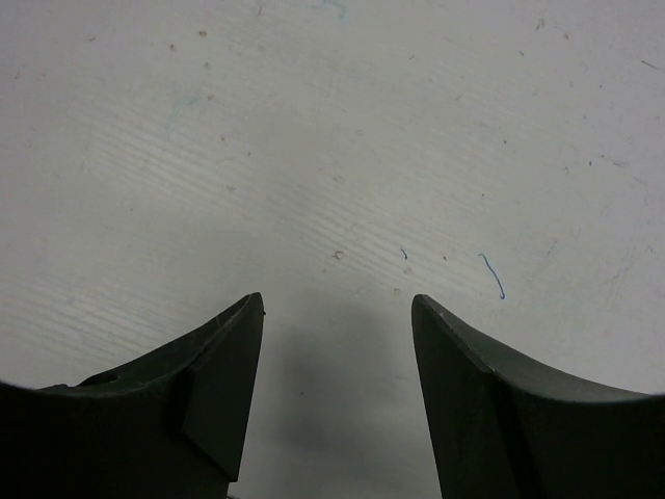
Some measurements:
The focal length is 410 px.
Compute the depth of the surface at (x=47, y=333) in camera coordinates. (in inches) 6.8 inches.
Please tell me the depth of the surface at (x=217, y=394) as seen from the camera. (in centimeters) 9.6 centimeters.
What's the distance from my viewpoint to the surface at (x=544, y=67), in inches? 8.2 inches.
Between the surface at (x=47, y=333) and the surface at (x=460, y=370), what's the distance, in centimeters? 17.4 centimeters.
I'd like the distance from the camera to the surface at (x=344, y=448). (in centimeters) 18.1 centimeters.
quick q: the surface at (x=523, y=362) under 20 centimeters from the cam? Yep.
